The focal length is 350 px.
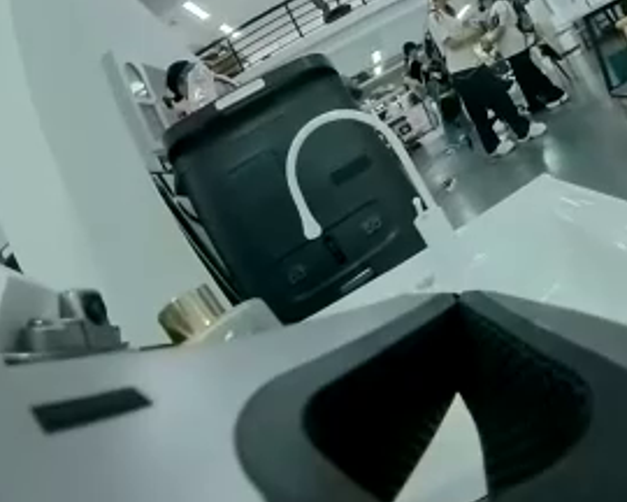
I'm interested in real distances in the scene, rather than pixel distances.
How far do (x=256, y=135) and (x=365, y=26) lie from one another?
5402 mm

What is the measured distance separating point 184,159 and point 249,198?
0.202 metres

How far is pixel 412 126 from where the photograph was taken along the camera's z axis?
5049mm

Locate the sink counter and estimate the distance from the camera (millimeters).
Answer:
[591,247], 425 millimeters

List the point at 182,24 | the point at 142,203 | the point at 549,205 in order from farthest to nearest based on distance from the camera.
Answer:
the point at 182,24 → the point at 142,203 → the point at 549,205

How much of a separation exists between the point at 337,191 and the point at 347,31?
17.752 ft

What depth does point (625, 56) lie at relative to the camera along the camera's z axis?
68.18 inches

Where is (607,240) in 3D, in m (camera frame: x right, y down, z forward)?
(0.382, 0.015, 0.372)

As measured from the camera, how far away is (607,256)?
1.259 ft

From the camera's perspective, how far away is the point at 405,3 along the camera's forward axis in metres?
4.753

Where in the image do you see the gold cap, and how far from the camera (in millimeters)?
[193, 317], 177 millimeters

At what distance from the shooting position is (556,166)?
175.4cm

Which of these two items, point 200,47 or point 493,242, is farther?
point 200,47

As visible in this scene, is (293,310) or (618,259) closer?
(618,259)

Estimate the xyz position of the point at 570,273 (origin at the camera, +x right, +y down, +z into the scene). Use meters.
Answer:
(0.433, 0.070, 0.526)

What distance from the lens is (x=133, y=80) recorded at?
78.73 inches

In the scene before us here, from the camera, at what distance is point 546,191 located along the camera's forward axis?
0.572 metres

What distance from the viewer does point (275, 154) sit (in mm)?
920

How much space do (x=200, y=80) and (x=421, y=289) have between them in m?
0.761
